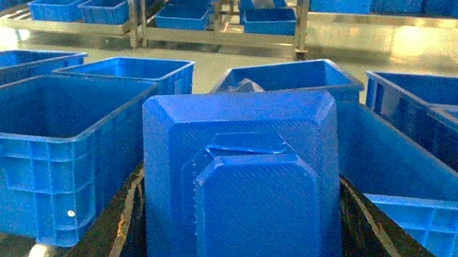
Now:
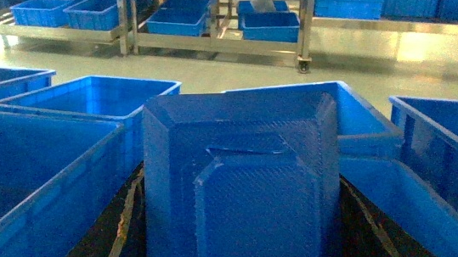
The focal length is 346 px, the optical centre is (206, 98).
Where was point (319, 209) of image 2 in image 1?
on the gripper
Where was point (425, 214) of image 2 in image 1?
[372, 129]
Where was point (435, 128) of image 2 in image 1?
[395, 88]
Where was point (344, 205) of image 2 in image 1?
on the gripper
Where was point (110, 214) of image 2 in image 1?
on the gripper
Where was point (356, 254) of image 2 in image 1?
on the gripper
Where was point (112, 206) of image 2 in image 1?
on the gripper
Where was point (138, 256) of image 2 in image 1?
on the gripper
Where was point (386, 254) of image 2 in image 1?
on the gripper
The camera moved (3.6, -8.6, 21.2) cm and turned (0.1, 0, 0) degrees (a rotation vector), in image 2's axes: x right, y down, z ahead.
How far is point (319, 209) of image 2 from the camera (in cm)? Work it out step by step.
Match in image 1: it moves with the camera, so can't triangulate
Estimated depth ≈ 7.1 cm
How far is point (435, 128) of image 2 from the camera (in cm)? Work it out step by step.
Match in image 1: (395, 88)
Lens distortion: small
With the camera's turn undone = (395, 88) rotated by (-0.1, 0, 0) degrees = (395, 89)
Parallax in x = 395 - 435 = -40 px
Pixels from centre = 395 - 206 = 189 px
Depth = (focal length * move right - pixels from centre * move ahead) / parallax = (346 * 3.6 - 189 * 21.2) / (-40) = (1245.6 - 4006.8) / (-40) = -2761.2 / (-40) = 69.0 cm
